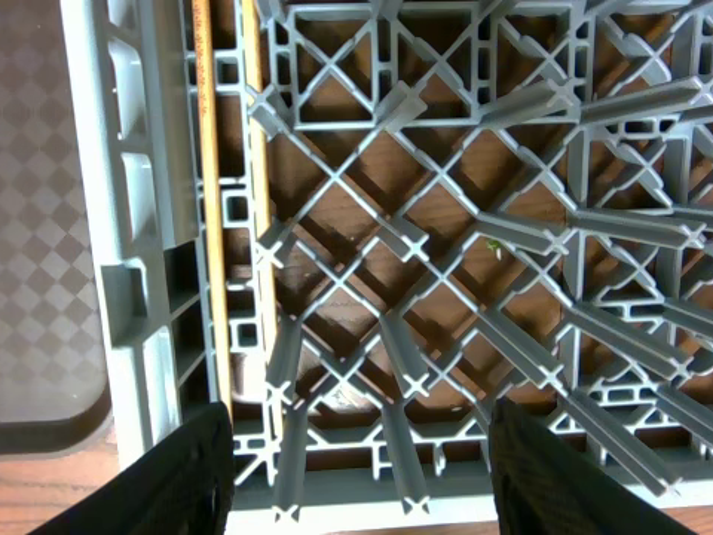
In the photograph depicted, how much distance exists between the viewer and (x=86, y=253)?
0.256 m

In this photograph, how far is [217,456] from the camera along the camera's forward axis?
84 mm

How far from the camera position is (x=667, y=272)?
266 mm

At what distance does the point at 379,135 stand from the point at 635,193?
0.143 m

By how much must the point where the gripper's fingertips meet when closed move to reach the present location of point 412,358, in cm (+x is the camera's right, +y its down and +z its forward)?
(2.4, 0.3, 10.3)

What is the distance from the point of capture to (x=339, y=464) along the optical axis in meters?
0.289

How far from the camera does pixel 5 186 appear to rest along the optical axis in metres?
0.246

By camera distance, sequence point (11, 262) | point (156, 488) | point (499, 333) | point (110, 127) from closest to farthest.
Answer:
1. point (156, 488)
2. point (110, 127)
3. point (499, 333)
4. point (11, 262)

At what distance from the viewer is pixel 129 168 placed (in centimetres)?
18.3

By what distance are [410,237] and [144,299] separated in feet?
0.343

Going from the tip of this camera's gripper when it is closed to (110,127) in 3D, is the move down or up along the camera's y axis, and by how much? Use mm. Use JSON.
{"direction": "up", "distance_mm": 82}

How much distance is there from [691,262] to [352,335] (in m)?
0.197

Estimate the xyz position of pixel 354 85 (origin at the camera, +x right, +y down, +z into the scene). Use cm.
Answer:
(-0.1, -8.8, 23.3)

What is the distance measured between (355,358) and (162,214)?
12.1cm

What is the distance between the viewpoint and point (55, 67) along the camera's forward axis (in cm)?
23.7

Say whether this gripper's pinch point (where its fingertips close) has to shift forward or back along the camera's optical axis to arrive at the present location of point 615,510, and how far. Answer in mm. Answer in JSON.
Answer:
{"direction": "back", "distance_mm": 38}

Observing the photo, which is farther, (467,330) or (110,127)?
(467,330)

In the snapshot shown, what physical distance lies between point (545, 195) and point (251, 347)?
7.00 inches

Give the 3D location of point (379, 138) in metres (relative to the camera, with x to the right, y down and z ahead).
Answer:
(0.012, -0.068, 0.255)

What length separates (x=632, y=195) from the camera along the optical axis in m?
0.262

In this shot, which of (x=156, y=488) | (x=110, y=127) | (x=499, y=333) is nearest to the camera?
(x=156, y=488)

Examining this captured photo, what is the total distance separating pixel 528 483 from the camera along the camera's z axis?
2.99 inches

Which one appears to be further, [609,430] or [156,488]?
[609,430]

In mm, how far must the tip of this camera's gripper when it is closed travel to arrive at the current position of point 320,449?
190

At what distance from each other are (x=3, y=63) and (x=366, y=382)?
251 millimetres

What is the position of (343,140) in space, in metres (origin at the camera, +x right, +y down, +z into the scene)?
(-0.007, -0.066, 0.249)
